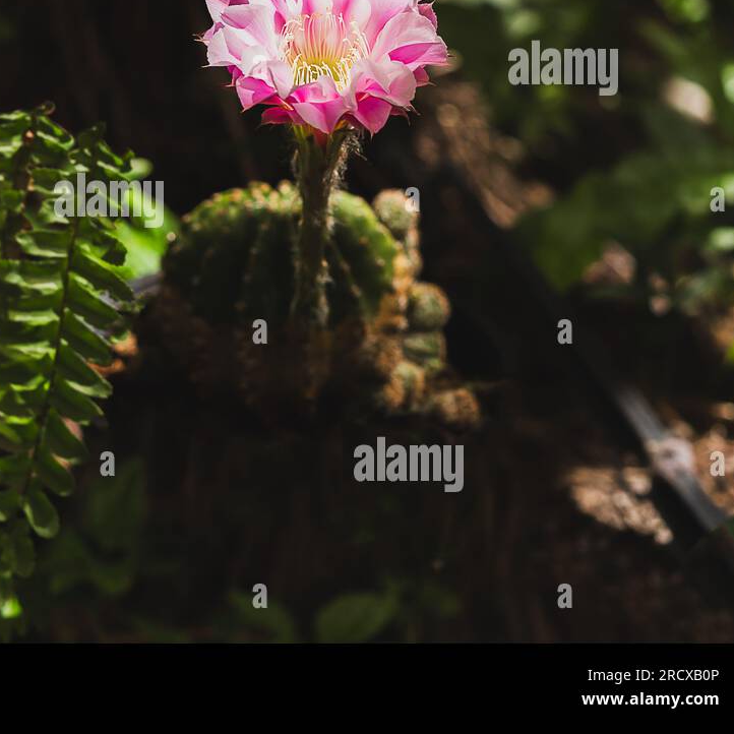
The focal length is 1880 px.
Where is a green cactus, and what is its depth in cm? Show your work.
Pixel: (358, 297)
Opposite edges: (165, 259), (474, 400)
Size in the image = √((474 − 165)² + (400 − 259)²) = 340 px
True size ≈ 13.9 cm
Depth = focal length × true size ÷ size in the image = 1880 × 13.9 ÷ 340 = 76.9 cm
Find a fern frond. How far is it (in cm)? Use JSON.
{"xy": [15, 344], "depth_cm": 72.5}
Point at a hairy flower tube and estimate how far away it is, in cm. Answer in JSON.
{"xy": [321, 68], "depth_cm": 66.3}
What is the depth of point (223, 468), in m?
0.832
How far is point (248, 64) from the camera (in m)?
0.640
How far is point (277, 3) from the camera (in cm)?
66.0
